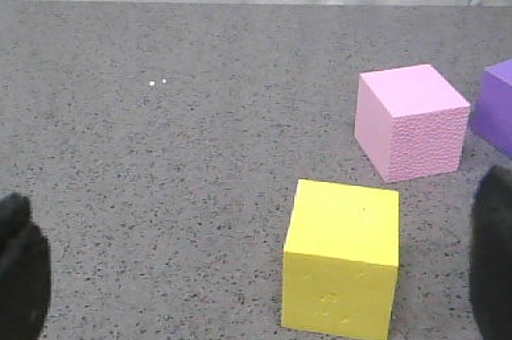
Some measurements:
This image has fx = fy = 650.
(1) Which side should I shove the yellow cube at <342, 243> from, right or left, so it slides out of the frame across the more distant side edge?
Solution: Right
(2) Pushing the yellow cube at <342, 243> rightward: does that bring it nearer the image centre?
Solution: No
